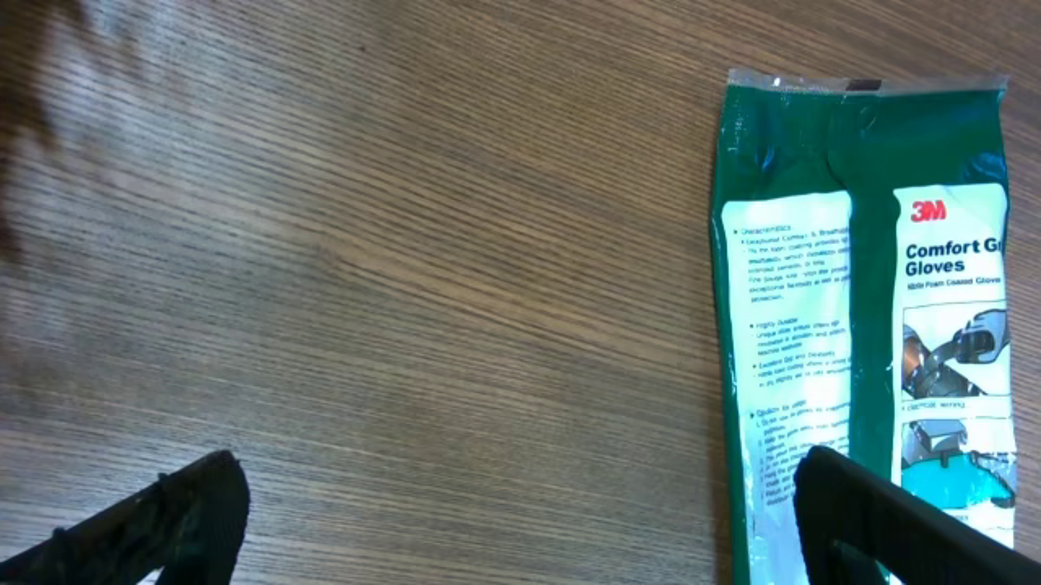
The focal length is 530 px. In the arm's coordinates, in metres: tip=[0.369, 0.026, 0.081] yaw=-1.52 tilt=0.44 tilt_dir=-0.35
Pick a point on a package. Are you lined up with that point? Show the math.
Package: pixel (862, 194)
Going straight down, the gripper lands at: (470, 375)
Gap right in the image ≈ 0.151 m
Gap up in the image ≈ 0.068 m
Image right, in the arm's axes = (cos(yaw), sin(yaw)) = (cos(-1.52), sin(-1.52)) = (0.051, -0.999)
Image up, in the arm's axes = (-sin(yaw), cos(yaw)) = (0.999, 0.051)
Move = gap right · image right + gap up · image up = 0.151 · (0.051, -0.999) + 0.068 · (0.999, 0.051) = (0.076, -0.147) m
Target = tip + move = (0.369, 0.026) + (0.076, -0.147) = (0.445, -0.121) m
Distance to move = √(0.076² + (-0.147)²) = 0.165 m
Lined up (within 0.02 m)? 0.165 ≥ 0.02, so no
